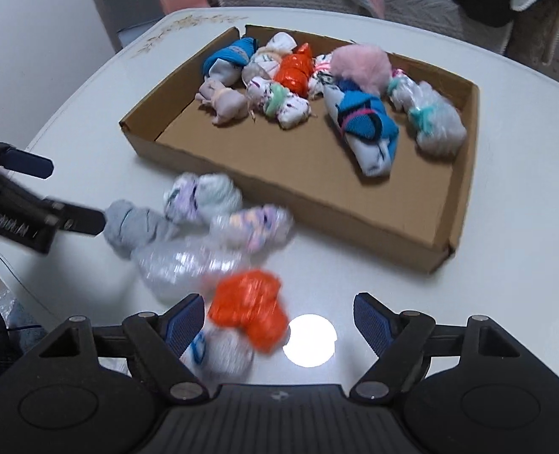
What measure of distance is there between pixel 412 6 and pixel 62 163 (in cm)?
110.3

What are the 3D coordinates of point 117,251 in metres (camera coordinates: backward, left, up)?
(-0.257, 0.147, -0.023)

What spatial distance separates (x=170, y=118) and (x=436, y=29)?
40.26 inches

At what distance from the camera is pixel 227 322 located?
7.49 inches

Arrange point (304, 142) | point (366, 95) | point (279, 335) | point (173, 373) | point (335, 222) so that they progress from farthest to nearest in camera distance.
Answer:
point (304, 142) → point (366, 95) → point (335, 222) → point (279, 335) → point (173, 373)

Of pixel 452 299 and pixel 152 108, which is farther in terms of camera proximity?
pixel 152 108

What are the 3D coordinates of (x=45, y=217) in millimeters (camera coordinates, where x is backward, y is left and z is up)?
(-135, 127, 5)

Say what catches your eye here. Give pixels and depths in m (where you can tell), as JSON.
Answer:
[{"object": "grey sock roll", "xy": [133, 228], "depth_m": 0.227}, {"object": "white-blue roll", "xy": [218, 354], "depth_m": 0.168}, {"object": "clear bag", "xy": [180, 266]}, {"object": "open cardboard tray", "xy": [281, 200], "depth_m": 0.231}, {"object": "orange bag", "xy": [247, 306], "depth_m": 0.191}]

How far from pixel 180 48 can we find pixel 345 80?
309mm

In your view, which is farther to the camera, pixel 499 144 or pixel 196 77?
pixel 196 77

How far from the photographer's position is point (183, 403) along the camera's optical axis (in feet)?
0.17

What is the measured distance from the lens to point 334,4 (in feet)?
2.98

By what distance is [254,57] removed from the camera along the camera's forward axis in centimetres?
33.1

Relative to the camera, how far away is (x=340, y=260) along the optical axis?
0.771 ft

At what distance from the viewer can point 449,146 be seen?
248mm

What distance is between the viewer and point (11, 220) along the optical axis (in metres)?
0.12

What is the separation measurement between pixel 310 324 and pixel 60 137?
0.42 meters

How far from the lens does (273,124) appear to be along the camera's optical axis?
30.9 centimetres
